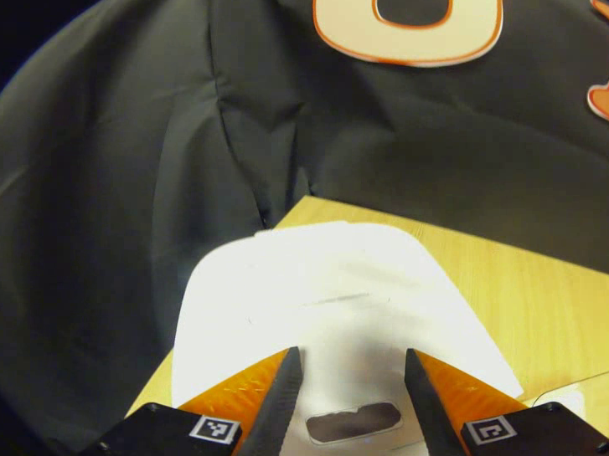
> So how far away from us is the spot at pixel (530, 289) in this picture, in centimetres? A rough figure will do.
That's 23 cm.
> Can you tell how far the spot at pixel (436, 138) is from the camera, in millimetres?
Close to 213 mm.
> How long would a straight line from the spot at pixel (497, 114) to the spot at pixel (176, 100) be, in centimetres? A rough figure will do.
approx 45 cm
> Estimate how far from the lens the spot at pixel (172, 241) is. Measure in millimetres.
That's 475 mm.
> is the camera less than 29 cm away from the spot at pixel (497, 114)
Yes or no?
Yes.
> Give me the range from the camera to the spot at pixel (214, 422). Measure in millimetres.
Somewhere near 67 mm.
